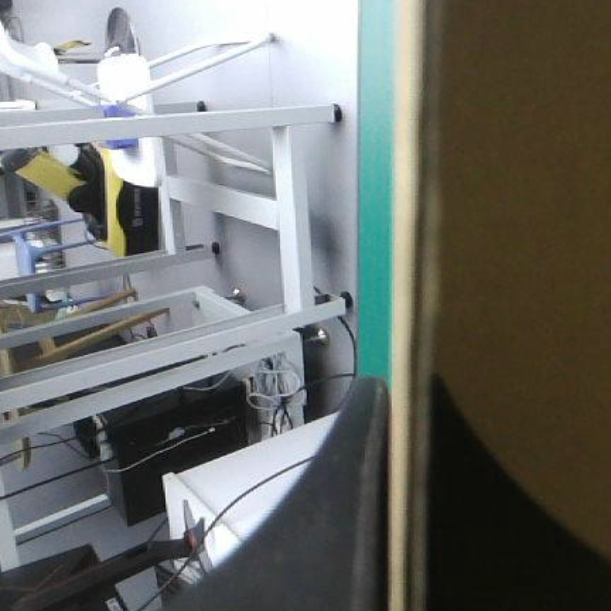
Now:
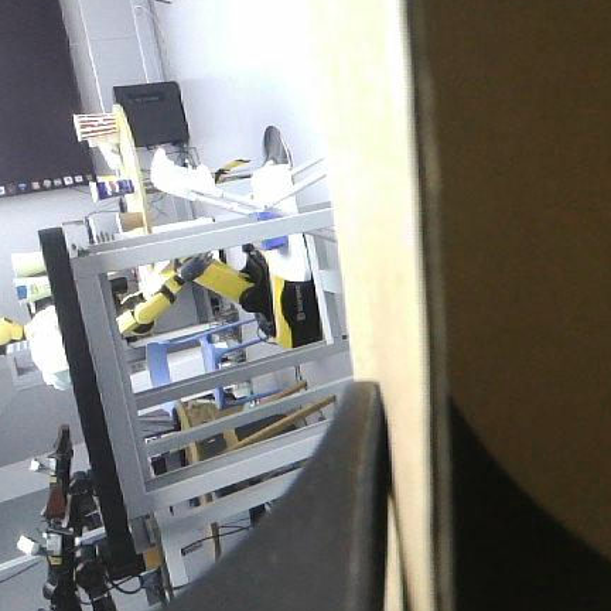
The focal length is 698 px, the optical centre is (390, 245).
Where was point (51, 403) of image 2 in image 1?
out of view
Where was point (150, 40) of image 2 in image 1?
out of view
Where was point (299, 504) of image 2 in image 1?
on the gripper
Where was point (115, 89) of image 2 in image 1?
out of view
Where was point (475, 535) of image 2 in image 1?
on the gripper
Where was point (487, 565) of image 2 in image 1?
on the gripper
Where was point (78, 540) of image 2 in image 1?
out of view
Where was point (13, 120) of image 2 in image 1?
out of view
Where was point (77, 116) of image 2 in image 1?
out of view
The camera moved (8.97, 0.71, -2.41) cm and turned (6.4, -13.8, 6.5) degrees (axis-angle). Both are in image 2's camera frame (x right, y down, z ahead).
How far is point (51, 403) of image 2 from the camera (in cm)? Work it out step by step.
In image 1: out of view, so can't triangulate
Estimated depth ≈ 427.8 cm
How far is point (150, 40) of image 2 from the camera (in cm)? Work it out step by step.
In image 1: out of view, so can't triangulate
Estimated depth ≈ 476.8 cm
